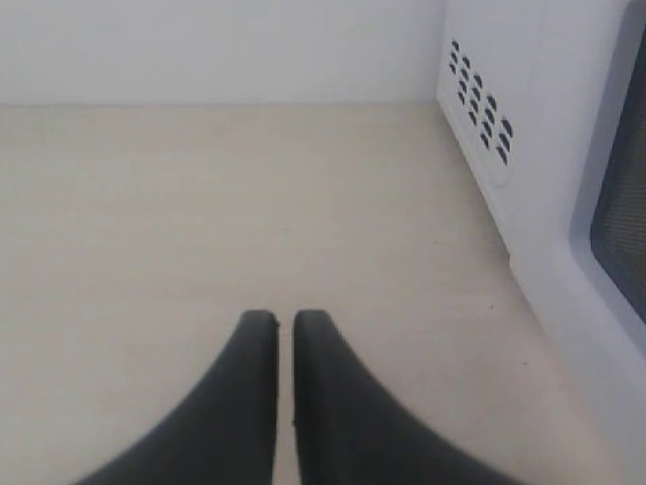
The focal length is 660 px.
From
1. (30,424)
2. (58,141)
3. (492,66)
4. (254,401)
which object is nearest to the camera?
(254,401)

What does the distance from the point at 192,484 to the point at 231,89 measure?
2.018ft

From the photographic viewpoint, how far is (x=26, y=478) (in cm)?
31.3

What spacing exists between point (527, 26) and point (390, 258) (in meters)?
0.170

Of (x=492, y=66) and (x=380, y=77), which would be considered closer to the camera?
(x=492, y=66)

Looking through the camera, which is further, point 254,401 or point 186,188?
point 186,188

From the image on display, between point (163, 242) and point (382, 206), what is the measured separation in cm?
16.8

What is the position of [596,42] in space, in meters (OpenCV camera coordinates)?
(0.126, -0.093, 0.312)

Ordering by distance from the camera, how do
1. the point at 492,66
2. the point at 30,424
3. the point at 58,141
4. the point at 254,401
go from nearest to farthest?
the point at 254,401 < the point at 30,424 < the point at 492,66 < the point at 58,141

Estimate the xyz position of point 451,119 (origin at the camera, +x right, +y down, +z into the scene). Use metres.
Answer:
(0.110, -0.106, 0.572)

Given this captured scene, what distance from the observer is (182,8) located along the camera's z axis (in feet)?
1.961

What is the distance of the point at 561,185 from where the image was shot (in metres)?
0.358

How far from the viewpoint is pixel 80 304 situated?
1.353ft

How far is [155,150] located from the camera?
58.1 cm

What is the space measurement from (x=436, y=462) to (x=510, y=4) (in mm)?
408

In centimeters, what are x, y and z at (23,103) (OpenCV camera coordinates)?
(-30.3, -14.0, 65.4)

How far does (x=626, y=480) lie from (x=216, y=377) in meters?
0.290

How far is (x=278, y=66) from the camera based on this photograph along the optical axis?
634mm

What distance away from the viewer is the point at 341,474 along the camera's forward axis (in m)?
0.067

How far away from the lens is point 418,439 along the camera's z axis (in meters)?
0.076

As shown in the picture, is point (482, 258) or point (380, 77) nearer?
point (482, 258)

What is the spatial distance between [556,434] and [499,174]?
174mm

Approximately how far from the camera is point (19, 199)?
1.673 ft
